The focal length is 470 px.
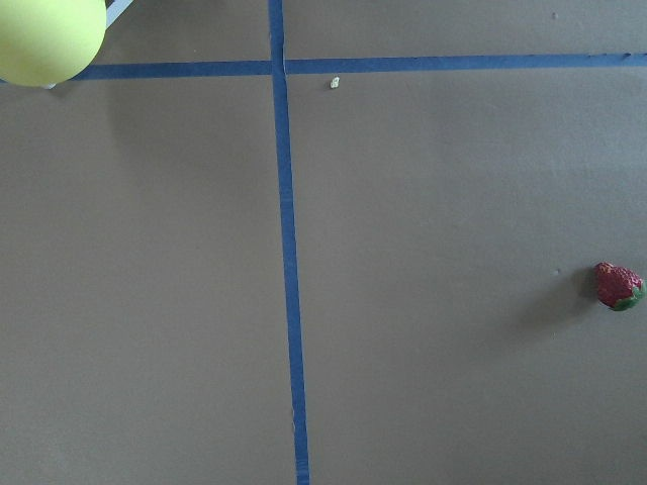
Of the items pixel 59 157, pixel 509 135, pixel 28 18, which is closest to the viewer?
pixel 28 18

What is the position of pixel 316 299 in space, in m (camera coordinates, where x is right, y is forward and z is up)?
(-0.005, 0.349, -0.040)

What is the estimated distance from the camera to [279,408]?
0.354 metres

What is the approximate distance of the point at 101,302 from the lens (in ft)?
1.096

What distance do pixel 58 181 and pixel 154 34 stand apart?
120 mm

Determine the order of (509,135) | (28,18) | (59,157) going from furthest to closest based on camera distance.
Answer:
(509,135) > (59,157) > (28,18)

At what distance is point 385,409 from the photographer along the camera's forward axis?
36.2 centimetres

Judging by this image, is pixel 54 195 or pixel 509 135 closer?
pixel 54 195

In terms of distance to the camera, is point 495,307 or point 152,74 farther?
point 495,307

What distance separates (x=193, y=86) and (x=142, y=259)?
126mm

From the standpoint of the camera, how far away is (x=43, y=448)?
0.340 meters

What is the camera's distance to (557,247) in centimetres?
36.2

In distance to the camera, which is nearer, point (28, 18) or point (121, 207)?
point (28, 18)

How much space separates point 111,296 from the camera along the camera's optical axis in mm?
334

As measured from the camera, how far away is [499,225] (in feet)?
1.168

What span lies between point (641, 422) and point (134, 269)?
16.44 inches

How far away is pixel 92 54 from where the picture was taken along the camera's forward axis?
0.242 meters

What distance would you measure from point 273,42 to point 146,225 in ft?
0.513

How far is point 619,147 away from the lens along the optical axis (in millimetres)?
358

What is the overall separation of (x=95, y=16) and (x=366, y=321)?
0.256 metres

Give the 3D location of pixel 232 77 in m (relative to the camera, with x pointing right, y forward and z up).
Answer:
(-0.064, 0.328, 0.117)

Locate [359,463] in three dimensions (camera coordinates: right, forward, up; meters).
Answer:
(0.027, 0.364, -0.169)

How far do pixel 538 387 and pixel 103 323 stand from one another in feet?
1.095
